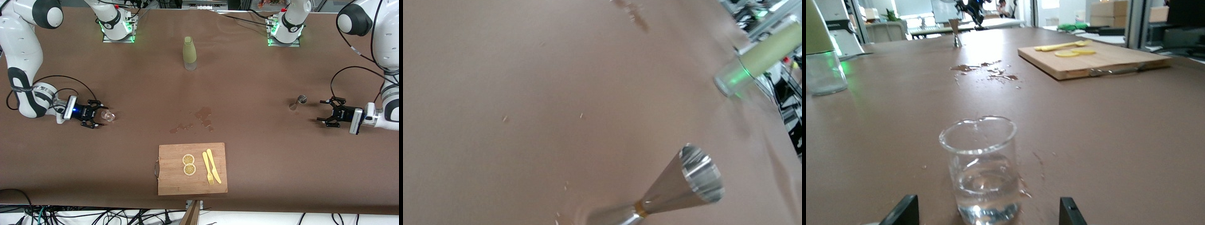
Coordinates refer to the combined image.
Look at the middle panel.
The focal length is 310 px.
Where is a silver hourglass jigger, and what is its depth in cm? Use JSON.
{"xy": [654, 199], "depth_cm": 23.3}
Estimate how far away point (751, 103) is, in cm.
97.5
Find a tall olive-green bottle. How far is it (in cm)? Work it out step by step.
Location: (761, 56)
Edges: (752, 47), (767, 68)
Apparent span = √((767 − 752)² + (68 − 47)²) = 26 px
Physical span ≈ 6.2 cm
Depth = focal length × physical span ÷ apparent span = 310 × 6.2 ÷ 26 = 73.9 cm
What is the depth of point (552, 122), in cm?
30.4
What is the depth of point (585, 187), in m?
0.290
